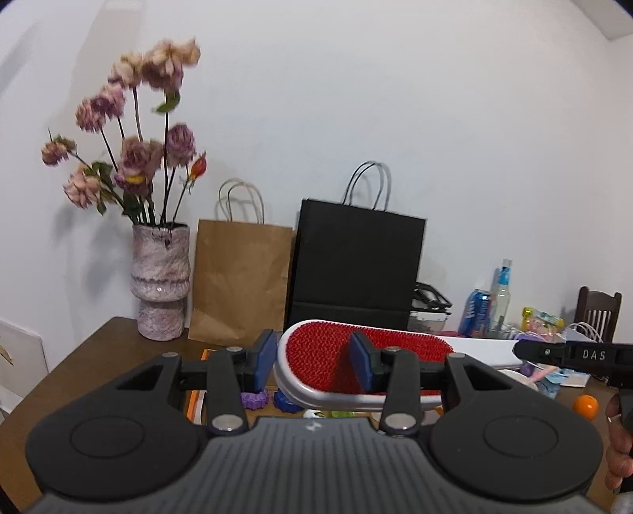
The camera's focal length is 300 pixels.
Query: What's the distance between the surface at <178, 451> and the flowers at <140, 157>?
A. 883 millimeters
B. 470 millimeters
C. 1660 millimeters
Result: B
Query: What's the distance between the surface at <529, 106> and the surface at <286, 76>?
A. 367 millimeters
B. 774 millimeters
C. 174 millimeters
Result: B
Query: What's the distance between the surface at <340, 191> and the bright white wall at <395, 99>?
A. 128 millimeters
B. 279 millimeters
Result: B
